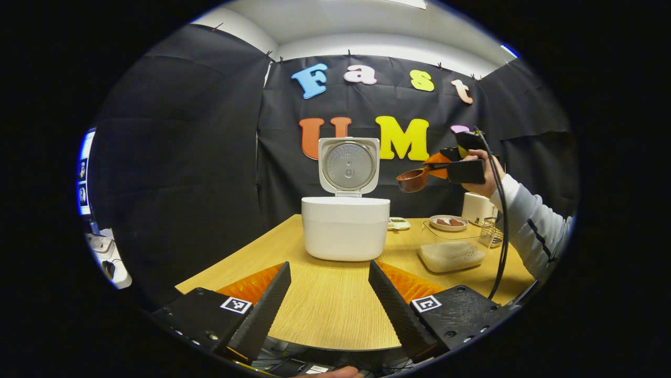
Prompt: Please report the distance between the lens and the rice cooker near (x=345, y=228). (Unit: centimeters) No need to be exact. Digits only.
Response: 37

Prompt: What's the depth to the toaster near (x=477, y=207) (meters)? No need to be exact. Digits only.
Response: 0.57

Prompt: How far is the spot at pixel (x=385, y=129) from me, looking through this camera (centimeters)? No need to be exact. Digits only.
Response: 86

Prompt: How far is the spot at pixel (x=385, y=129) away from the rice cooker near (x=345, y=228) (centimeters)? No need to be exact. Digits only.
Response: 75

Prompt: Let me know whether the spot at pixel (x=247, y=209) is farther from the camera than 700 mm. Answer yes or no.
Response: yes

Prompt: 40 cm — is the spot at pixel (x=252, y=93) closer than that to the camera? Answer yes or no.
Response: no

